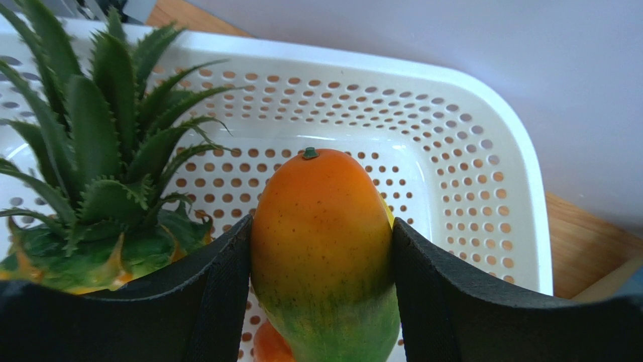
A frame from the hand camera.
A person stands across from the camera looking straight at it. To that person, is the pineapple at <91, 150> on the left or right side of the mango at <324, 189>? right
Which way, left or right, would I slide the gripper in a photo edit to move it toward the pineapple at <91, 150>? left
